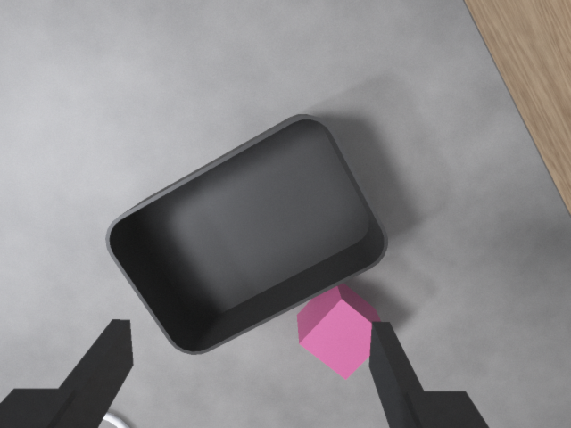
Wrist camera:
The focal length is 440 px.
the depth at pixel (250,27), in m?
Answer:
0.305 metres
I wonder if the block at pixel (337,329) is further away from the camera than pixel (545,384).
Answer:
no
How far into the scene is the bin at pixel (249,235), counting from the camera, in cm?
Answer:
33.7 centimetres
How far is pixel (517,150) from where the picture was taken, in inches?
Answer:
12.9 inches
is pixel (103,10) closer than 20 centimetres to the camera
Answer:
no
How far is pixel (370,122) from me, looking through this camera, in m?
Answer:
0.321 metres
